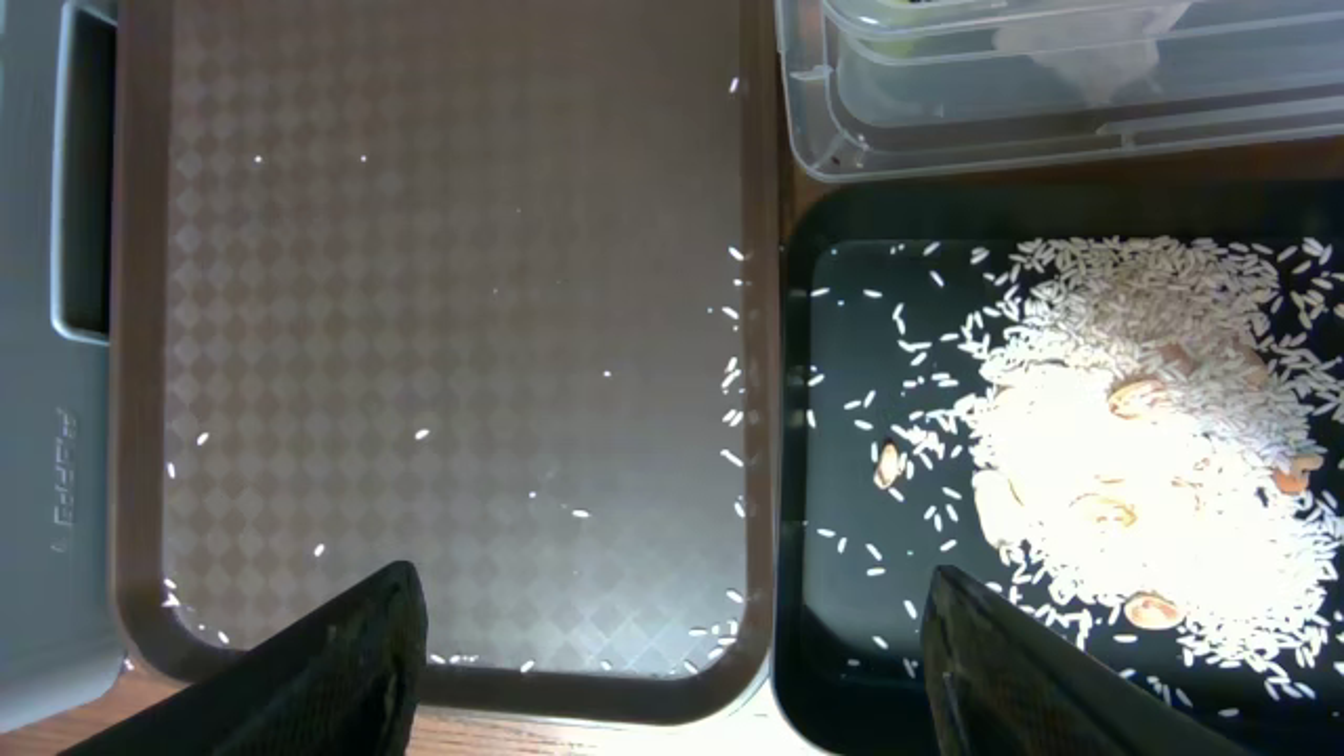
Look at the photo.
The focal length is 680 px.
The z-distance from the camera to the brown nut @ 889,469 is 253 millimeters.
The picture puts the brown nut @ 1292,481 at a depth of 227 millimeters.
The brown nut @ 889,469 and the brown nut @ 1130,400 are 85 millimeters apart.
